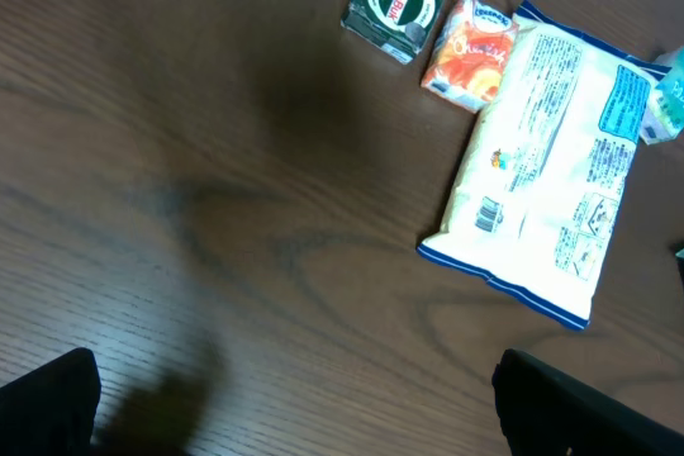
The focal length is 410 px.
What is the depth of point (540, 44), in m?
0.31
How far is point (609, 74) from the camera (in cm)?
30.5
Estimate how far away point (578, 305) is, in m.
0.30
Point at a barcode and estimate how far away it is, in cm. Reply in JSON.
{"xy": [488, 217], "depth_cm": 29.5}
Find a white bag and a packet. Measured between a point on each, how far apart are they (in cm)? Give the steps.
White bag: pixel (531, 214), depth ≈ 29.5 cm
Packet: pixel (476, 38), depth ≈ 30.1 cm
Difference in the image plane ≈ 13.5 cm
Depth difference = 30.1 − 29.5 = 0.6 cm
Distance = √(difference in the image plane² + depth difference²) = √(13.5² + 0.6²) = 13.5 cm
